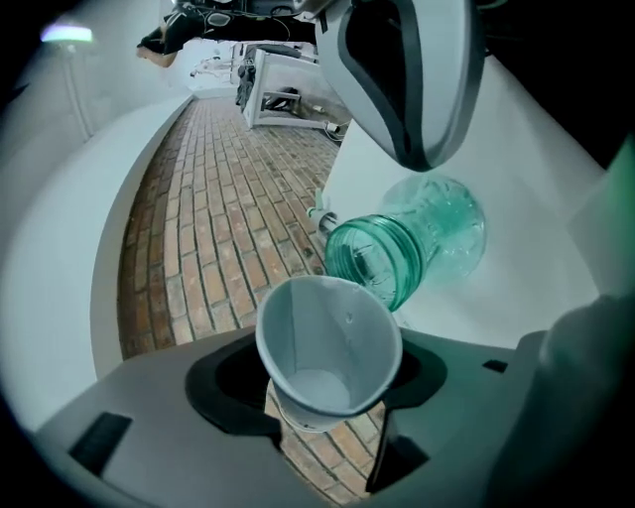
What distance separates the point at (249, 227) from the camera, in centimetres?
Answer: 47.3 centimetres
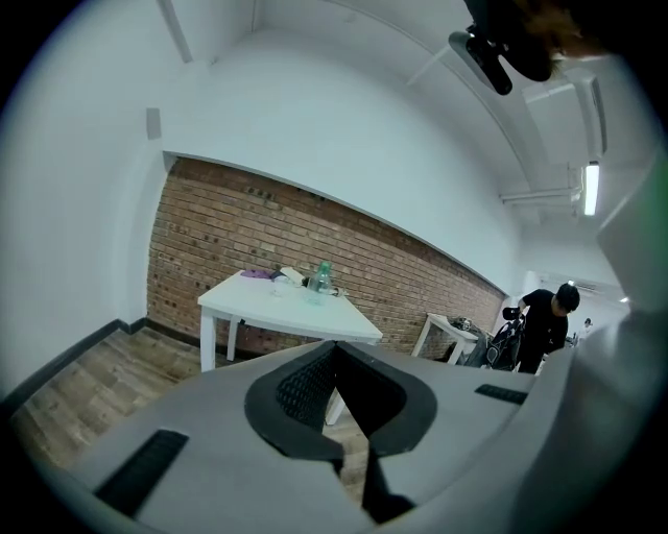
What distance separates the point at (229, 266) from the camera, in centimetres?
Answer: 99.9 centimetres
